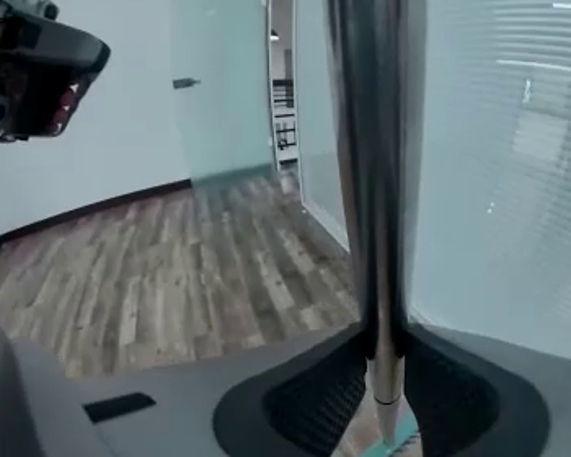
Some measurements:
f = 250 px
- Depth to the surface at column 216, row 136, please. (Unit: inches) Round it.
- About 87 inches
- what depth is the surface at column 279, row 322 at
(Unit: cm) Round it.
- About 106 centimeters
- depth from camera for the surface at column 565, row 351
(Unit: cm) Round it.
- About 34 centimeters
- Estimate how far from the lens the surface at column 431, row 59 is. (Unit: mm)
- About 526 millimeters
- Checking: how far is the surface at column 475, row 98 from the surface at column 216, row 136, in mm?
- About 2126 millimeters
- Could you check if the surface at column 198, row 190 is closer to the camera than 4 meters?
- Yep
